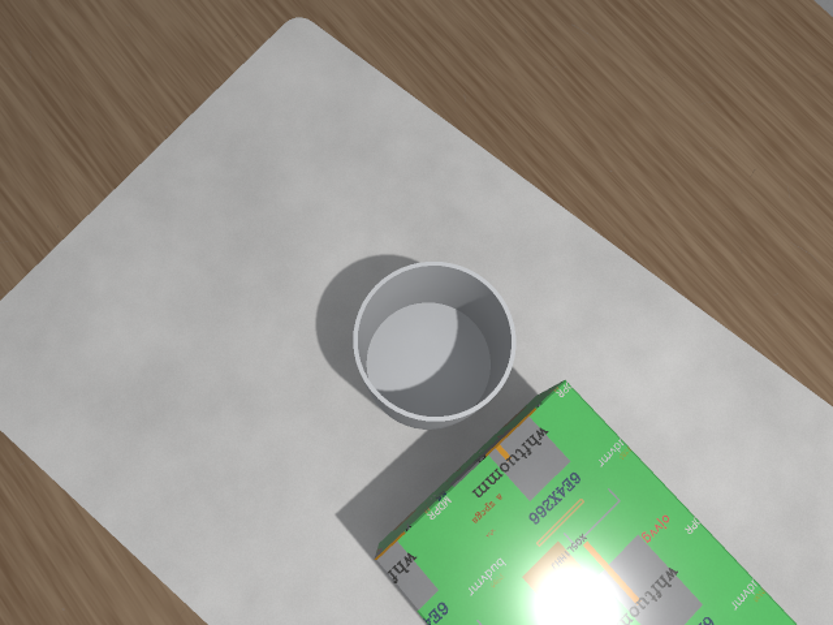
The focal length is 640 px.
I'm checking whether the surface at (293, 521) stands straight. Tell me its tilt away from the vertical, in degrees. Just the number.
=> 90
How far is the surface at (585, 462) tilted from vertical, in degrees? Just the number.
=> 90
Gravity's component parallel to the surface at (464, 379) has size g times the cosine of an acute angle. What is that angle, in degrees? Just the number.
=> 90
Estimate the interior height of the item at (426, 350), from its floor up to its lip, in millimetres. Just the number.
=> 57
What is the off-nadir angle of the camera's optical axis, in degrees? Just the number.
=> 14
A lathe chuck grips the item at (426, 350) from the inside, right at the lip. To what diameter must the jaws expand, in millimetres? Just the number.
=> 62
